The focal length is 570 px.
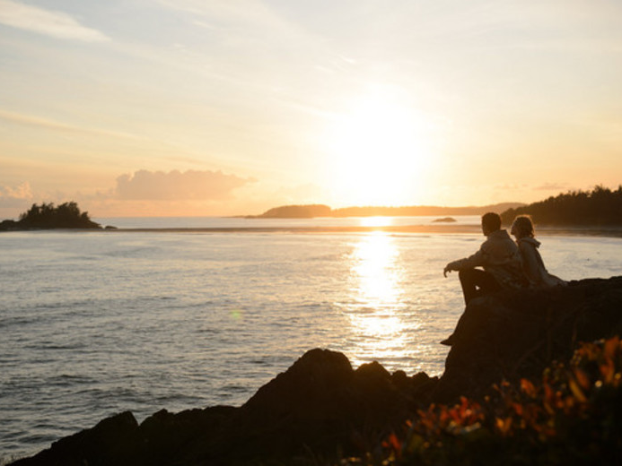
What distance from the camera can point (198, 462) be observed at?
8768 millimetres

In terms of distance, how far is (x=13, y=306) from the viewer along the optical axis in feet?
99.5

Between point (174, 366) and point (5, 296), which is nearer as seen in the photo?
point (174, 366)

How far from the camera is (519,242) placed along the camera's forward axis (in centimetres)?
1097

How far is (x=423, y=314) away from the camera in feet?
88.1

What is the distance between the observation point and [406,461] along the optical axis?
4.86 meters

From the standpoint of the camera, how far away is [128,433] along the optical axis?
1007 cm

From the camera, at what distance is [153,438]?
9886 millimetres

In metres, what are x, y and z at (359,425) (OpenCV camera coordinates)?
(0.77, 3.05, 9.01)

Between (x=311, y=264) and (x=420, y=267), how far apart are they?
34.5 feet

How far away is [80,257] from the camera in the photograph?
2642 inches

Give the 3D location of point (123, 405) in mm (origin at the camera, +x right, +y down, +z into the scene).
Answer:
(-4807, 4429, 14520)

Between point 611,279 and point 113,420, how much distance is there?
952 centimetres

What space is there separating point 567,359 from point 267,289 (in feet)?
97.2

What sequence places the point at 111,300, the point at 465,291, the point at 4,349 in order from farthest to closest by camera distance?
the point at 111,300 → the point at 4,349 → the point at 465,291

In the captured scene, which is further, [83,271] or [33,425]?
[83,271]

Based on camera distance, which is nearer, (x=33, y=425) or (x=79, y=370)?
(x=33, y=425)

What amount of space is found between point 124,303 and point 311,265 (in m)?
24.8

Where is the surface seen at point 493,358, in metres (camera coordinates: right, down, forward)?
(3.00, 2.07, 9.39)

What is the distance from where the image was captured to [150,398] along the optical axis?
1506cm

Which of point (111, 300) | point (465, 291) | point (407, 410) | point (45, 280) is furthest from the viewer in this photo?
point (45, 280)

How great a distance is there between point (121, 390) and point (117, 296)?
65.0 ft

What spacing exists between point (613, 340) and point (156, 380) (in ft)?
46.6
